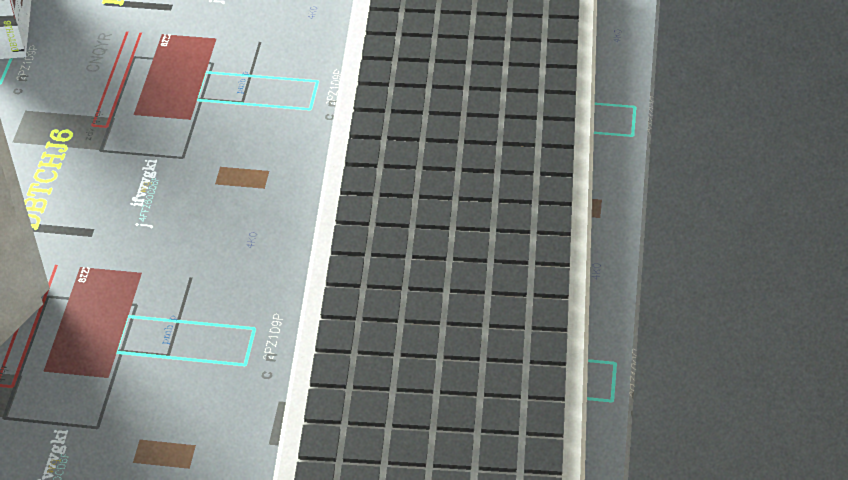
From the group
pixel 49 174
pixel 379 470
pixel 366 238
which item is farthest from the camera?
pixel 49 174

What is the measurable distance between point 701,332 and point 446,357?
3.298ft

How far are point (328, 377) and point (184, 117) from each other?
0.20 m

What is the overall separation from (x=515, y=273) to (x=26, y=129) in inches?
10.68

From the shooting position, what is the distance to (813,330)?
1714mm

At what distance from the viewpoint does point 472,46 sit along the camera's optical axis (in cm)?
88.3

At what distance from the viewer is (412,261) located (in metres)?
0.78

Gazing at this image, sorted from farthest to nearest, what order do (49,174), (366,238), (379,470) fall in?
(49,174) → (366,238) → (379,470)

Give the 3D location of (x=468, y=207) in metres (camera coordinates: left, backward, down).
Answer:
(-0.021, -0.804, -0.015)

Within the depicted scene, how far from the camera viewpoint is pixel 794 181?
72.82 inches

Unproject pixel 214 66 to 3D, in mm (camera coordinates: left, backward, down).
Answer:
(111, -897, -92)

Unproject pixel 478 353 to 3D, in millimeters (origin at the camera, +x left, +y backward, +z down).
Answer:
(-24, -747, 50)

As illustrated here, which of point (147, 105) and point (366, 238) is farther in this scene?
point (147, 105)

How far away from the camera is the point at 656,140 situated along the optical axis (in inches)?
74.59

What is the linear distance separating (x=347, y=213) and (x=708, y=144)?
114.5cm

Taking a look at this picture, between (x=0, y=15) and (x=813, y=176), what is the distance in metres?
1.17

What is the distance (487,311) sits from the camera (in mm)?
766

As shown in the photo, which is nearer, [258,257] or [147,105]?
[258,257]

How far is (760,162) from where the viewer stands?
73.59 inches

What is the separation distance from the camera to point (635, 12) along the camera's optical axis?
919mm

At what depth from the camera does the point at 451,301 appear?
0.77m

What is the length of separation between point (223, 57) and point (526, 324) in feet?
0.81

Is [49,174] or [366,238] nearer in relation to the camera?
[366,238]
